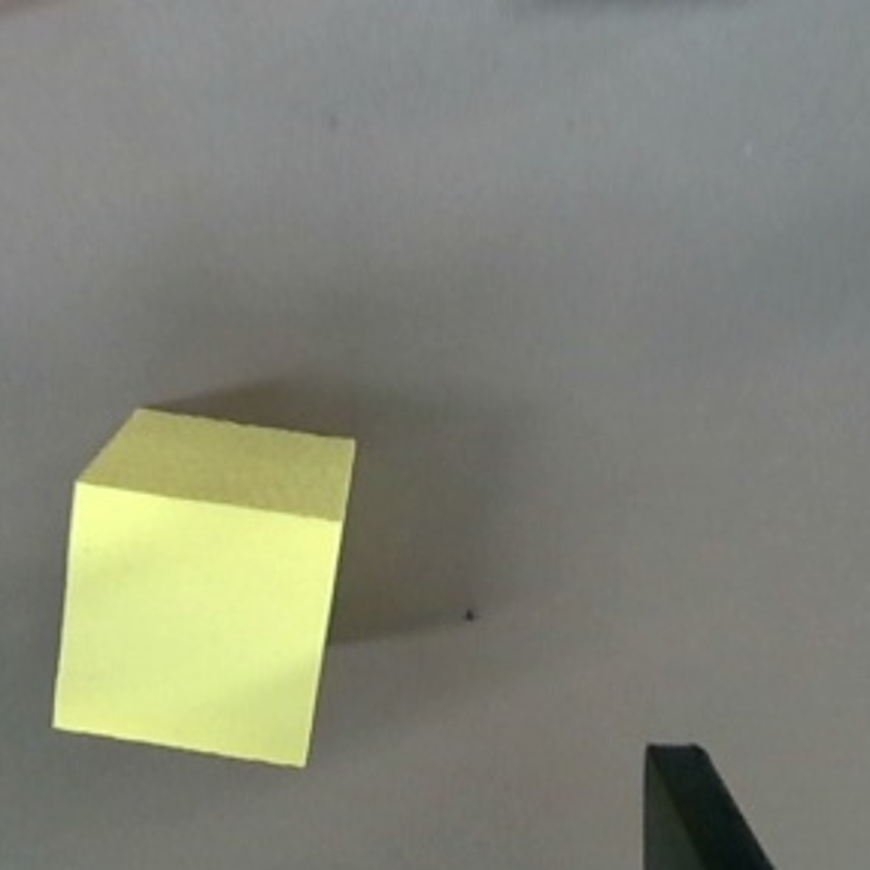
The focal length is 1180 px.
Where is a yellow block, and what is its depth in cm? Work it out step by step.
Pixel: (201, 580)
Edges: (173, 747), (222, 423)
Span in the image = sqrt((222 - 173)^2 + (747 - 423)^2) = 328 px
Actual span: about 8.0 cm
Distance = focal length * actual span / span in the image = 1180 * 8.0 / 328 = 28.8 cm
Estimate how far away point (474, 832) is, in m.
0.340
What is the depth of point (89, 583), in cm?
26.2
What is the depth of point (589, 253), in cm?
30.1
